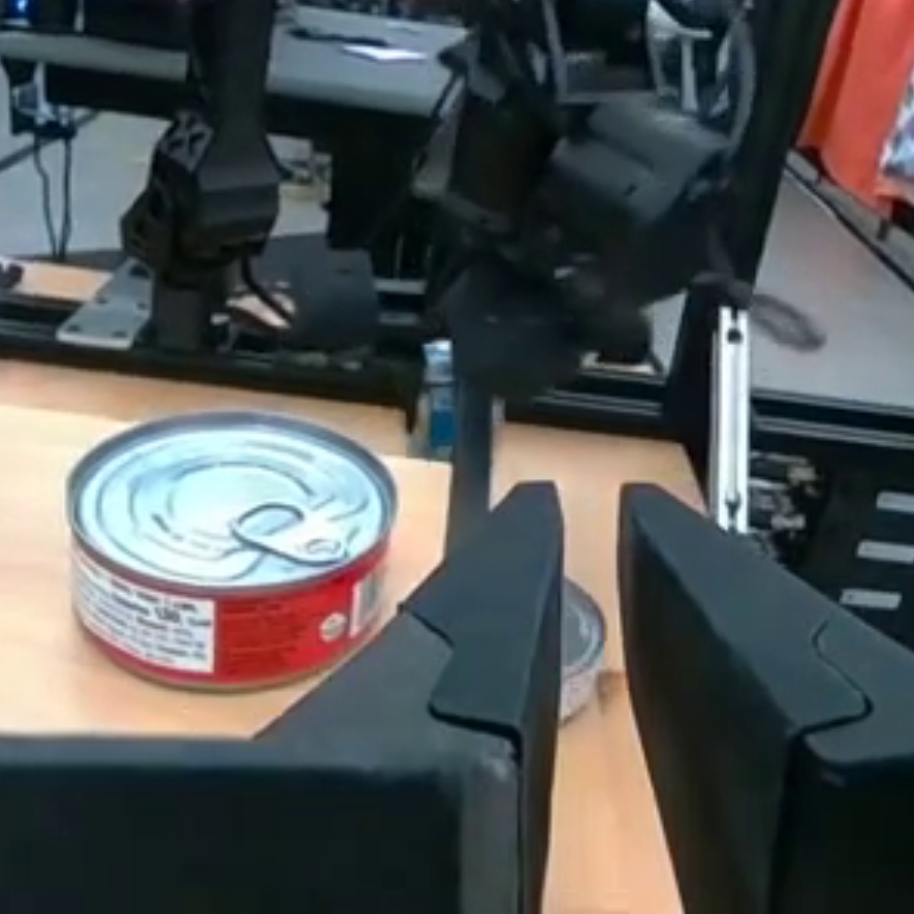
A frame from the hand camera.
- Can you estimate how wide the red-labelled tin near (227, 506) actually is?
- 3.0 in
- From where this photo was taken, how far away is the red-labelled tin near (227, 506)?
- 10.7 in
